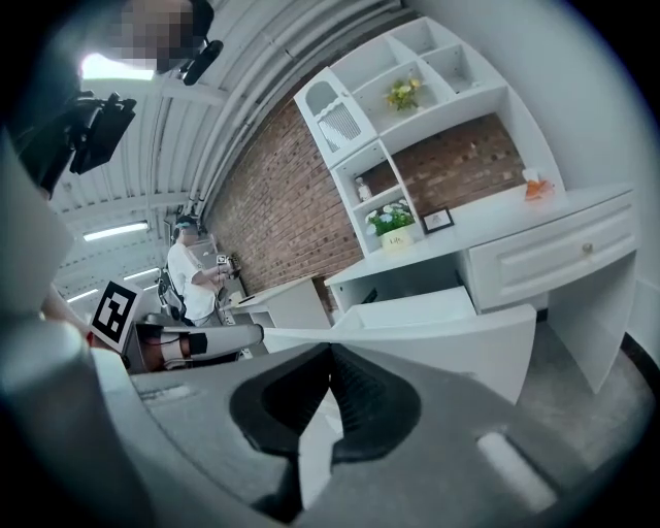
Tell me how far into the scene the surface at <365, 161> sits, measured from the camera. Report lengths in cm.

74.3 cm

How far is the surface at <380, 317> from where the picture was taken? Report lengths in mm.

455 mm

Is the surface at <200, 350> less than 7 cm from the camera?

no

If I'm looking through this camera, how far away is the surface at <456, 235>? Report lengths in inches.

15.2 in

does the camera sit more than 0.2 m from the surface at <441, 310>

yes

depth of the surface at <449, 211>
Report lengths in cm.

67.4 cm

